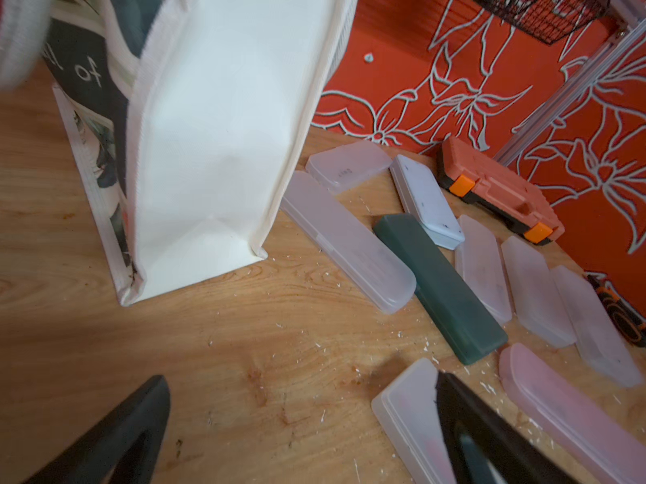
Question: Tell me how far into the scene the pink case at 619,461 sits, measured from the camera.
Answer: About 28.3cm.

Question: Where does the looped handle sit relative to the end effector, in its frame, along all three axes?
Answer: Left 14.7cm, up 11.7cm, forward 11.4cm.

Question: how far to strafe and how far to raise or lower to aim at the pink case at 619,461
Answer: Right 33.3cm, down 23.9cm.

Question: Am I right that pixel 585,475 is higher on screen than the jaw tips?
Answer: No.

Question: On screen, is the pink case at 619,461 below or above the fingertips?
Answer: Below.

